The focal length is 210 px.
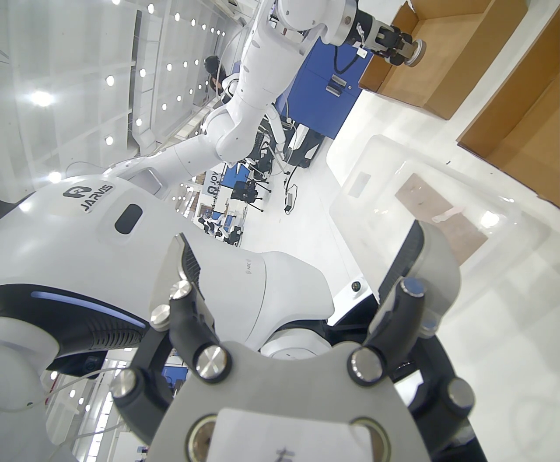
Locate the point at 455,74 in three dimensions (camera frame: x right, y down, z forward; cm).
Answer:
(28.1, -24.7, 32.8)

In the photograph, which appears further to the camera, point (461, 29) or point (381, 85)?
point (381, 85)

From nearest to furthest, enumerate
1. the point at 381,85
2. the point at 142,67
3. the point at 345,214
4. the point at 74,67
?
the point at 345,214
the point at 381,85
the point at 74,67
the point at 142,67

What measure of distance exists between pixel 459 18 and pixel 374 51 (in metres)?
0.213

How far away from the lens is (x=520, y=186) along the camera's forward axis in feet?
0.847

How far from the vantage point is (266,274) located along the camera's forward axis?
459mm

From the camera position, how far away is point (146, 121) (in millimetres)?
5157

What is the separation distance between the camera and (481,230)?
0.945 feet

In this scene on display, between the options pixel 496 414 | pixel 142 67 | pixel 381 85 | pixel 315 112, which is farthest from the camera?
pixel 142 67

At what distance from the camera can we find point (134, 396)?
56 millimetres

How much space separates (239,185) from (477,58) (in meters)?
3.985

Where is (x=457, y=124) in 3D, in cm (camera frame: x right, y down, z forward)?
(30.4, -17.5, 35.8)

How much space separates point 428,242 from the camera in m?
0.079

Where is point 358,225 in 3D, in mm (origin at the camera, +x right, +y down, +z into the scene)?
(177, 8, 510)

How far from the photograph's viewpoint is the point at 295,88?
1250 mm

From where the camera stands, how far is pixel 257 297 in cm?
42.5

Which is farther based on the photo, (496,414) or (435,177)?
(435,177)

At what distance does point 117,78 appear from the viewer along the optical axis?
3991 millimetres

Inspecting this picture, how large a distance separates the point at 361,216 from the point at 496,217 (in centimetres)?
26.1

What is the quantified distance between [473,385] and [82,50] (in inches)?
221.68

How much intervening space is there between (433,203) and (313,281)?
0.299m

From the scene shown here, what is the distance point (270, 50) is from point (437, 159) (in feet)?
1.192

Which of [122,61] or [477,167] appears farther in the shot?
[122,61]
